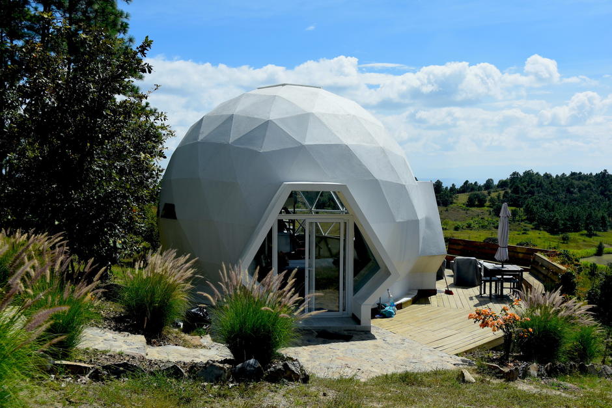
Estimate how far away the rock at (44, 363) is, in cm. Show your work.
Endpoints: (44, 352), (44, 371)
Actual span ≈ 20.8 cm
Span in pixels = 371 - 352 = 19 px
Focal length ≈ 460 px
Distance from the camera = focal length · actual span / span in pixels = 460 · 20.8 / 19 = 503.6 cm
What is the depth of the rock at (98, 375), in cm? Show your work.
Endpoints: (87, 376), (108, 376)
Actual span ≈ 24.8 cm
Span in pixels = 108 - 87 = 21 px
Distance from the camera = focal length · actual span / span in pixels = 460 · 24.8 / 21 = 543.2 cm
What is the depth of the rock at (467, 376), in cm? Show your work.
Endpoints: (460, 369), (473, 383)
Actual span ≈ 32.7 cm
Span in pixels = √((473 - 460)² + (383 - 369)²) = 19 px
Distance from the camera = focal length · actual span / span in pixels = 460 · 32.7 / 19 = 791.7 cm
